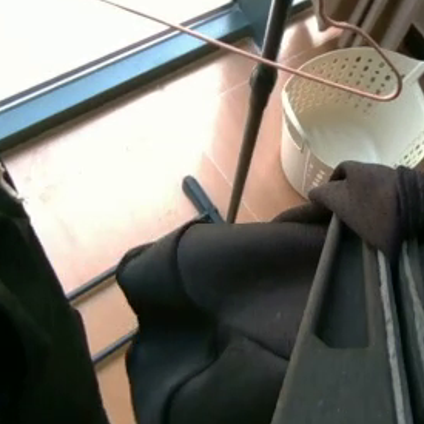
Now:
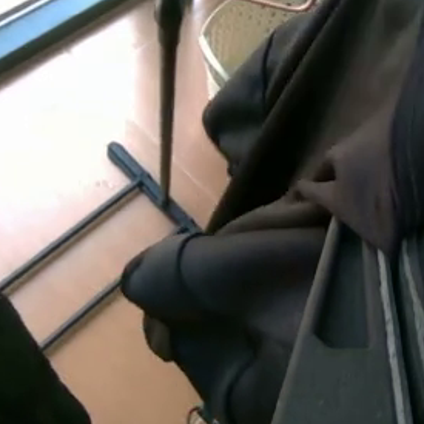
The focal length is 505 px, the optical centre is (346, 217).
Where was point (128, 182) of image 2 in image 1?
[197, 214]
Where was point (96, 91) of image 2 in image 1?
[181, 128]
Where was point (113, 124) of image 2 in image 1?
[189, 157]
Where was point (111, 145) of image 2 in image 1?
[187, 178]
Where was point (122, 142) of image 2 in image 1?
[197, 177]
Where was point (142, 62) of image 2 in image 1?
[225, 105]
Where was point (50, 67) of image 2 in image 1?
[144, 102]
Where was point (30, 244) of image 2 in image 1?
[102, 260]
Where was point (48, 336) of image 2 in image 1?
[104, 349]
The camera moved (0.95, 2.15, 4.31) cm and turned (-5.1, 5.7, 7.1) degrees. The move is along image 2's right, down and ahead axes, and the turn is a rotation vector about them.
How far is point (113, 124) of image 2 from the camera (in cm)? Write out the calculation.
Match in image 1: (189, 157)
Lens distortion: small
With the camera's turn undone = (189, 157) rotated by (5.1, -5.7, -7.1) degrees = (120, 132)
Parallax in y = 132 - 124 = 8 px, too small to triangulate
Estimated depth ≈ 135.9 cm
